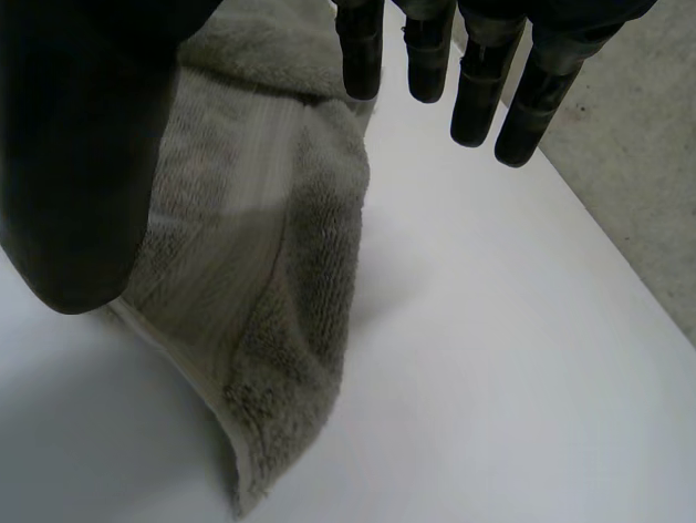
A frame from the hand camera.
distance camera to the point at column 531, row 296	468 millimeters
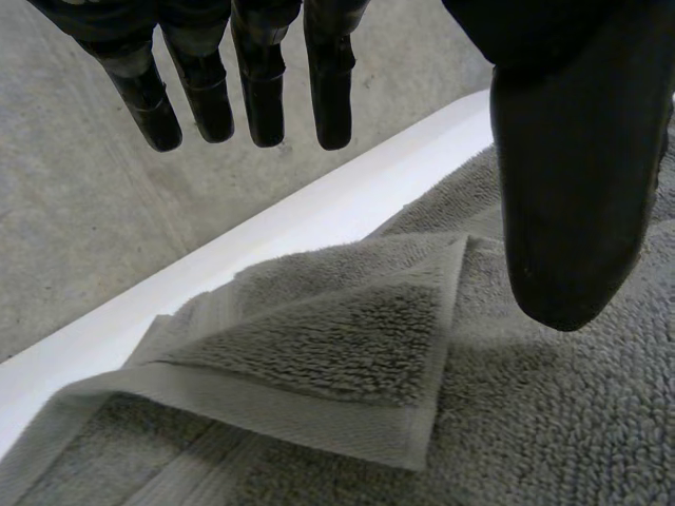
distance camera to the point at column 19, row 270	473 millimeters
